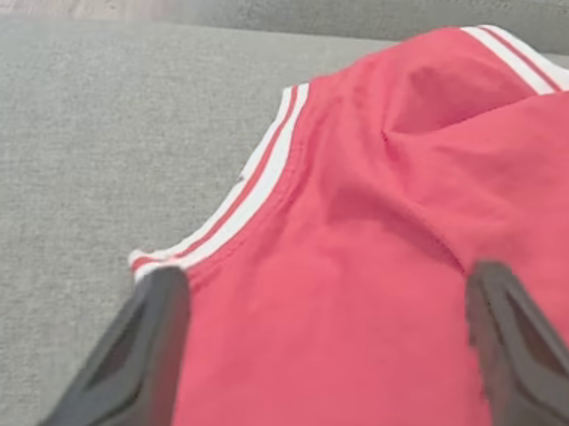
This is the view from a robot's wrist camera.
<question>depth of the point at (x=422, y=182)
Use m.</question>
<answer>roughly 0.275 meters</answer>
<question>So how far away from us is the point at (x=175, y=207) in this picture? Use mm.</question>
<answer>roughly 281 millimeters</answer>
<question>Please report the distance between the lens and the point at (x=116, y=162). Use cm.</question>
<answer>roughly 29.9 centimeters</answer>
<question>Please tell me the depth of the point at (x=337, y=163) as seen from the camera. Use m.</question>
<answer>roughly 0.283 meters</answer>
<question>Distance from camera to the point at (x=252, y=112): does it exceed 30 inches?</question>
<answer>nope</answer>
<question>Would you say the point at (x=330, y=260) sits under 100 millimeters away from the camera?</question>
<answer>nope</answer>
